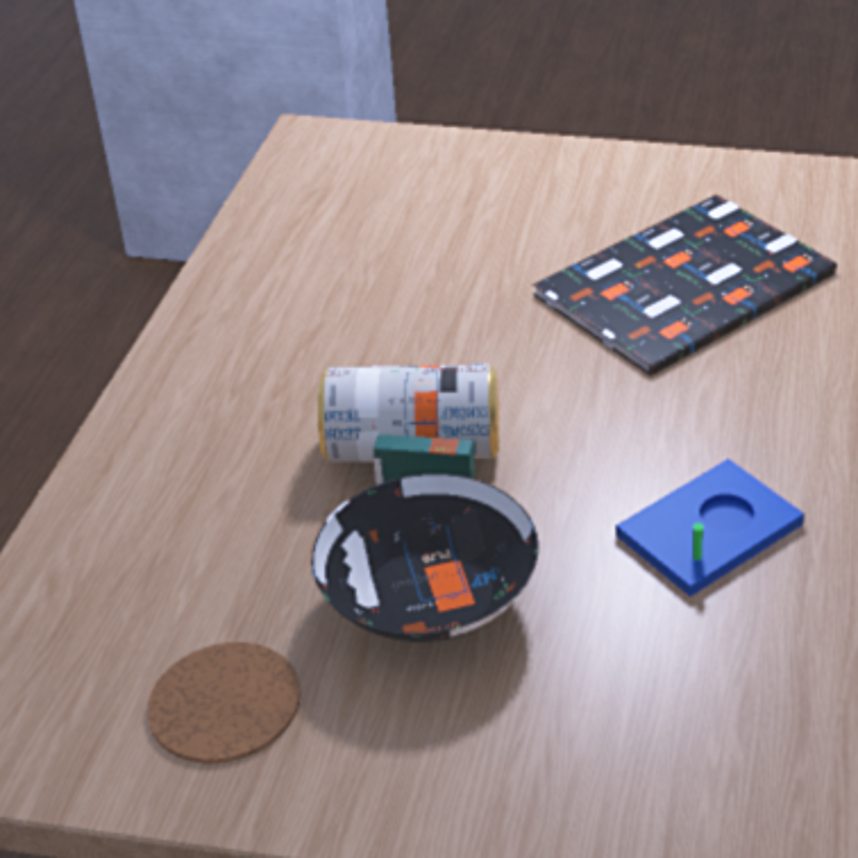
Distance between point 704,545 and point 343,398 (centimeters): 26.5 centimeters
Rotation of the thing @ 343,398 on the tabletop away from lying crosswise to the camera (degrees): 3°
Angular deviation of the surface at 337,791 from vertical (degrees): 90°
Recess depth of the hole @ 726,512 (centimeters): 0.7 centimeters
